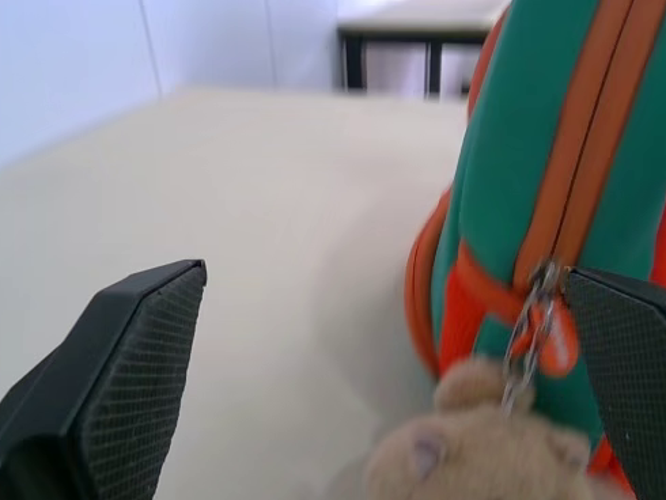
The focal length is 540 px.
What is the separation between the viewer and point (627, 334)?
3.18 inches

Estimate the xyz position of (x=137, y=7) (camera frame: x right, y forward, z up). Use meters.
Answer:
(-0.282, 0.775, 0.352)

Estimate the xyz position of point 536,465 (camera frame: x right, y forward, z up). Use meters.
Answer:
(0.059, 0.153, -0.063)

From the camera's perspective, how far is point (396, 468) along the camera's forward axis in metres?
0.163

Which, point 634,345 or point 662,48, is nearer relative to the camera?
point 634,345

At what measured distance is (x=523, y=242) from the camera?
15.1 cm

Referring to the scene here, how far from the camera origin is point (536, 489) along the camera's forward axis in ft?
0.491

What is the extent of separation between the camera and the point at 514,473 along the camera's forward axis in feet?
0.496

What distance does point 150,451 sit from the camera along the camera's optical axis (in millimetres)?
77

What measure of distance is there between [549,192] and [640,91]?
0.105ft

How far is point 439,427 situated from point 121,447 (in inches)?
4.61

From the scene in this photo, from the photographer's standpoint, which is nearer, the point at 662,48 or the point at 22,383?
the point at 22,383

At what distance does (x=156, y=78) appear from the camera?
32.62 inches

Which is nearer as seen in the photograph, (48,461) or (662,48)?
(48,461)

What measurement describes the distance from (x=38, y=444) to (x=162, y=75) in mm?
863

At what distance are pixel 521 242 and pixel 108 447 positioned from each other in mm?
121

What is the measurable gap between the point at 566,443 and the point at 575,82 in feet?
0.342

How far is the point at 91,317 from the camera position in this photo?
0.073 metres

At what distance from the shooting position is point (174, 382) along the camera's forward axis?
0.088 meters

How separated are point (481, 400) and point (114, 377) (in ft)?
0.440

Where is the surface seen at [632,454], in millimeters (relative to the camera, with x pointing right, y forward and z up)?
(45, 79, -31)
